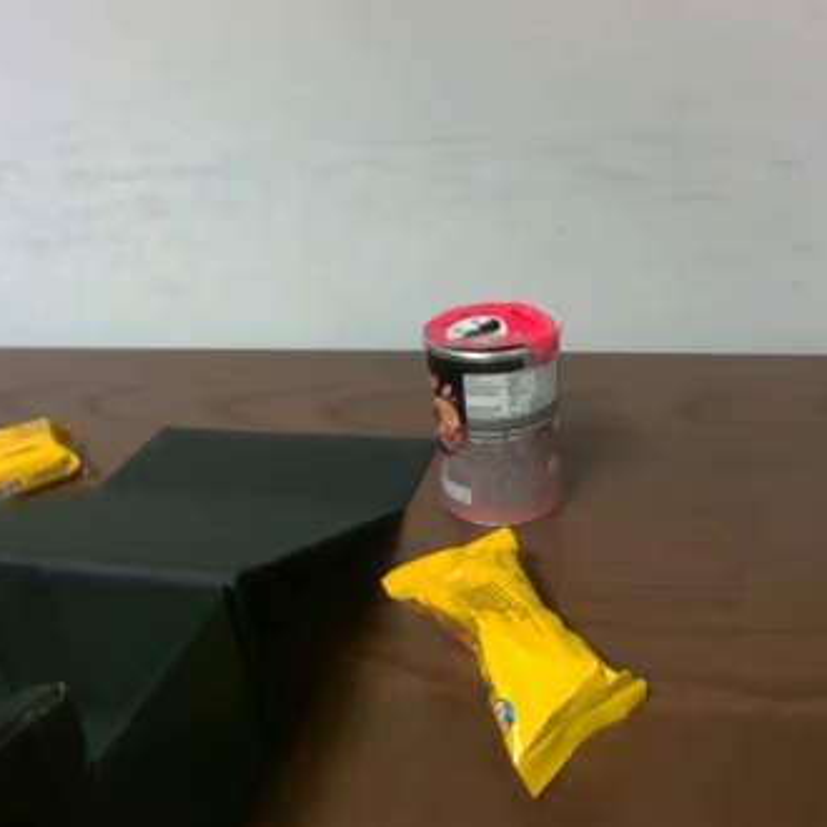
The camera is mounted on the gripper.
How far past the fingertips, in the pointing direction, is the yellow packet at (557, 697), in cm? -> 15.9 cm
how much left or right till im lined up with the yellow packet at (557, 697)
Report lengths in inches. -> 1.3 in to the right
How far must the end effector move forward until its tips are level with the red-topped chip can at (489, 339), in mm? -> 314 mm
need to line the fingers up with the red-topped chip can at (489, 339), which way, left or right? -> right
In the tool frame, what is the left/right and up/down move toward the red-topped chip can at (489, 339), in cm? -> 1.1 cm to the right / 4.6 cm down
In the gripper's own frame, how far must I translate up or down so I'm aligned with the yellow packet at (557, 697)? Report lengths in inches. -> 5.3 in down
